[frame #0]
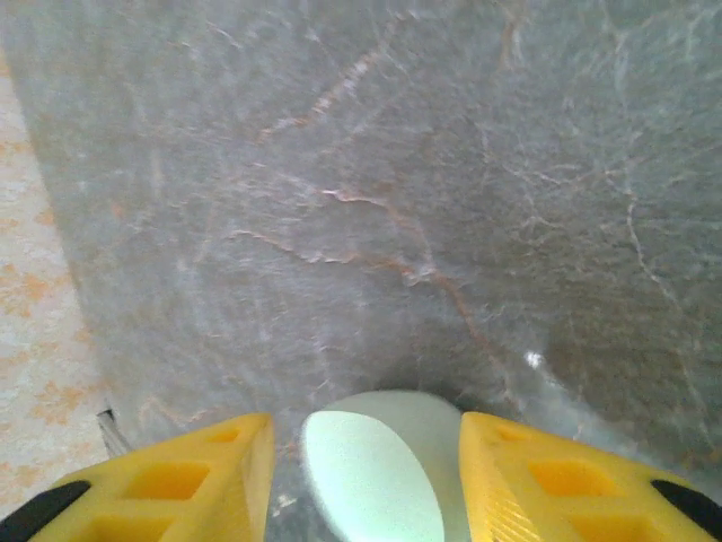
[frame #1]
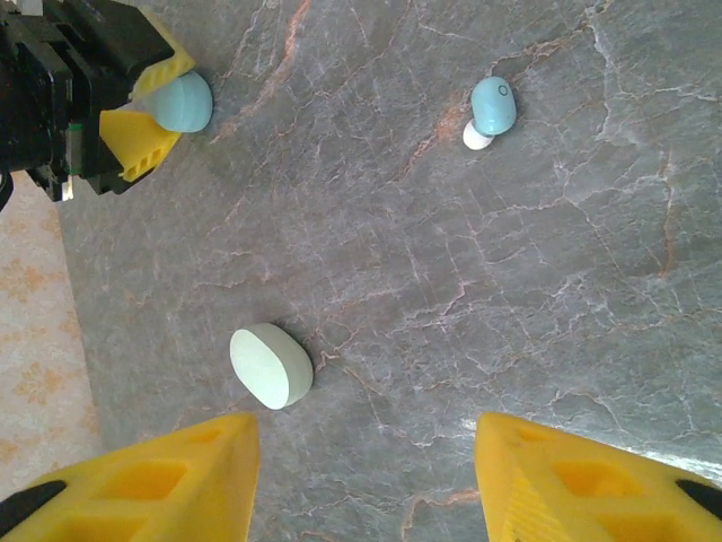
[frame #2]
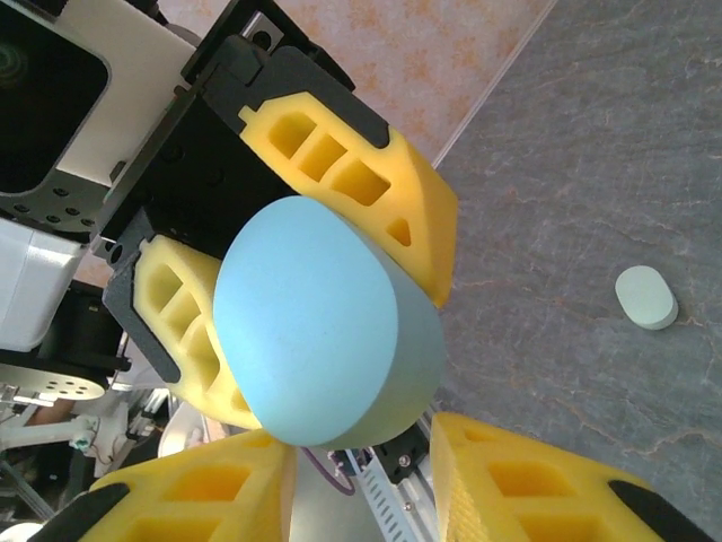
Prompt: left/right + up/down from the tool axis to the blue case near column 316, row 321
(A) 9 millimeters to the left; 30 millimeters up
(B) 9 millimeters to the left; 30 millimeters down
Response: A

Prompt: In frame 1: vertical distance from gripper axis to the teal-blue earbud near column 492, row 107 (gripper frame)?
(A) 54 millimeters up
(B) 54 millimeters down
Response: A

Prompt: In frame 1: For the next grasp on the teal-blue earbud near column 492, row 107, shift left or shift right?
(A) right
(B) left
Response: A

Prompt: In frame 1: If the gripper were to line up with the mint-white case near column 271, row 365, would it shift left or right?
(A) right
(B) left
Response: B

